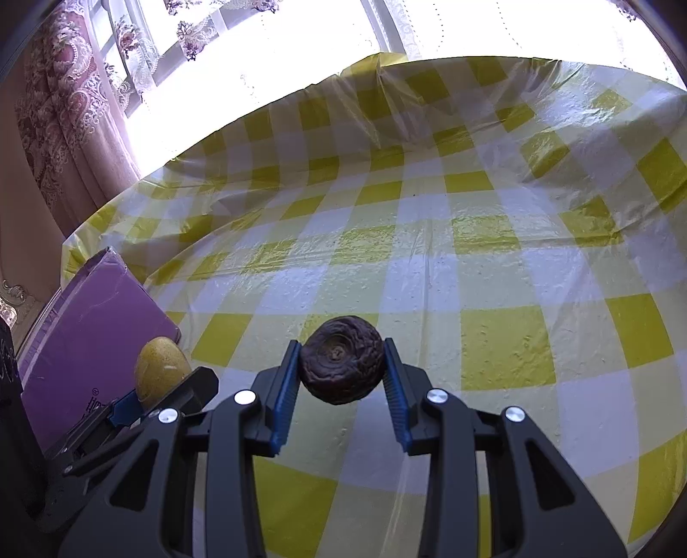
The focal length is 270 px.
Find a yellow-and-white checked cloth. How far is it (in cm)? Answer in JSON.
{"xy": [497, 212], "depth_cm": 22.0}
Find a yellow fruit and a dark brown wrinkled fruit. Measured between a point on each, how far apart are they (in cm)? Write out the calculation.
Yellow fruit: at (163, 367), depth ≈ 12.1 cm
Dark brown wrinkled fruit: at (342, 357), depth ≈ 10.5 cm
Gap in the image plane ≈ 10.4 cm
Depth gap = 12.1 − 10.5 = 1.6 cm
Distance = √(gap in the image plane² + depth gap²) = √(10.4² + 1.6²) = 10.5 cm
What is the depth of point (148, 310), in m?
0.21
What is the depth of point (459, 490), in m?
0.04
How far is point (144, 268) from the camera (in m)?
0.38
